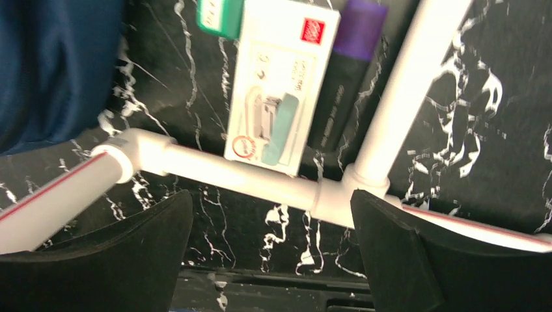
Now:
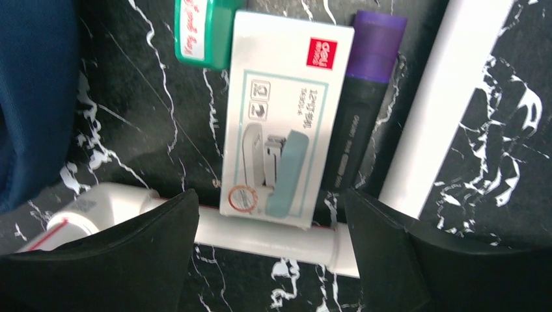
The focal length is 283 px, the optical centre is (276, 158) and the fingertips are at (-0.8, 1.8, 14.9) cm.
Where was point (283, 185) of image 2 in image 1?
[276, 138]
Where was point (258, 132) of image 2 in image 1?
[259, 93]
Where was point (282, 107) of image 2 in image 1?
[279, 73]
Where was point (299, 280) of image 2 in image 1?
[288, 227]
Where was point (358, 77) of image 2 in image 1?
[345, 54]
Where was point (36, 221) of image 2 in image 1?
[77, 157]
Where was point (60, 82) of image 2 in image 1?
[108, 41]
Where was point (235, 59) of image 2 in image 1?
[244, 31]
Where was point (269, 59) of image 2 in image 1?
[271, 32]
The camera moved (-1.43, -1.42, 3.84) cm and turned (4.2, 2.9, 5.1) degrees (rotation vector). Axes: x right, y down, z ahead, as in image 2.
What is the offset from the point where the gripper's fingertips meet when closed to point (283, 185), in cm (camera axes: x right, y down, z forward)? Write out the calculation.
In image 1: (276, 138)
Lens distortion: small
Corrected for the turn = (276, 138) rotated by (-4.2, -2.9, -5.1) degrees = (261, 159)
Disparity in y = 159 - 185 = -26 px
Pixels from centre = 159 - 158 = 1 px
Depth = (focal length * move down - pixels from centre * move ahead) / disparity = (283 * (-1.42) - 1 * 3.84) / (-26) = (-401.86 - 3.84) / (-26) = -405.7 / (-26) = 15.6 cm
Right of the camera = (x - centre x) * depth / focal length = (283 - 276) * 15.6 / 283 = 0.4 cm
Down from the camera = (y - centre y) * depth / focal length = (185 - 158) * 15.6 / 283 = 1.5 cm
From the fingertips = (right, down, depth) - fingertips = (0.4, 1.5, 15.6) - (-0.8, 1.8, 14.9) = (1.2, -0.3, 0.7) cm
Between the fingers? maybe
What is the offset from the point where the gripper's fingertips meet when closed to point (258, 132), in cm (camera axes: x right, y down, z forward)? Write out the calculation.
In image 1: (259, 93)
Lens distortion: small
Corrected for the turn = (259, 93) rotated by (-4.2, -2.9, -5.1) degrees = (240, 117)
Disparity in x = 240 - 258 = -18 px
Pixels from centre = 240 - 276 = -36 px
Depth = (focal length * move right - pixels from centre * move ahead) / disparity = (283 * (-1.43) - (-36) * 3.84) / (-18) = (-404.69 - (-138.24)) / (-18) = -266.45 / (-18) = 14.8 cm
Right of the camera = (x - centre x) * depth / focal length = (258 - 276) * 14.8 / 283 = -0.9 cm
Down from the camera = (y - centre y) * depth / focal length = (132 - 158) * 14.8 / 283 = -1.4 cm
From the fingertips = (right, down, depth) - fingertips = (-0.9, -1.4, 14.8) - (-0.8, 1.8, 14.9) = (-0.1, -3.2, -0.1) cm
Between the fingers? no
